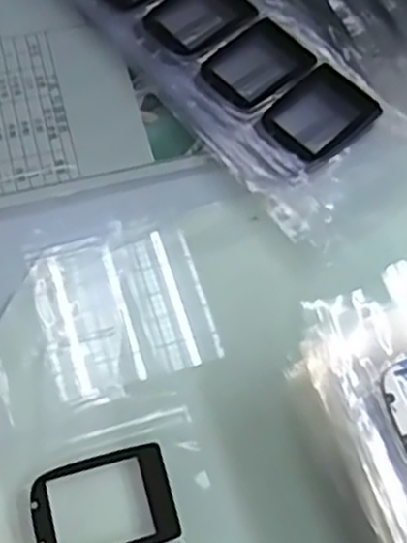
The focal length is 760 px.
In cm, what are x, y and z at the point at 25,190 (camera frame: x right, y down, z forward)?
(-8.1, -3.7, 34.1)

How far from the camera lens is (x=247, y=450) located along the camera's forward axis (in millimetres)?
296

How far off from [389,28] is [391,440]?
199mm

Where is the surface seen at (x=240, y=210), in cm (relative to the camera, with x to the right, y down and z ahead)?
(1.7, -2.8, 34.6)

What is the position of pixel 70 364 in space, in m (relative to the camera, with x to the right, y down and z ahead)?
(-0.054, 0.037, 0.307)

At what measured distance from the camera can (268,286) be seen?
1.095 ft

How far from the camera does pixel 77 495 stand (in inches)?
11.20

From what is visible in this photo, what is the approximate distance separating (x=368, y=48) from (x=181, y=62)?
3.58 inches

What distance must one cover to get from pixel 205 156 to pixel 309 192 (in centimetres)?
5.3

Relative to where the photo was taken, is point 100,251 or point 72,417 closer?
point 72,417

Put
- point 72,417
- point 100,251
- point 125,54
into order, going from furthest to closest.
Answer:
1. point 125,54
2. point 100,251
3. point 72,417

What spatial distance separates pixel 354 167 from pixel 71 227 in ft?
0.429

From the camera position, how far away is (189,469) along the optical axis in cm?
29.3

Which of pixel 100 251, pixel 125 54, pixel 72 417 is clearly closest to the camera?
pixel 72 417

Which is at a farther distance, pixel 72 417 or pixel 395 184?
pixel 395 184

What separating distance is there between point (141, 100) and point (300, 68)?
0.079m

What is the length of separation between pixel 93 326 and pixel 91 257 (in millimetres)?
32

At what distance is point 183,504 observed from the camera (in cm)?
28.7

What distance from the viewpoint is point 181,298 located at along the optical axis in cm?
32.8

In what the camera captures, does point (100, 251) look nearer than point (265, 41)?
Yes

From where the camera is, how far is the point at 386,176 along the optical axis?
0.344m

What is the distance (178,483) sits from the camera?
0.290 m

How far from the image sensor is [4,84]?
0.361 meters
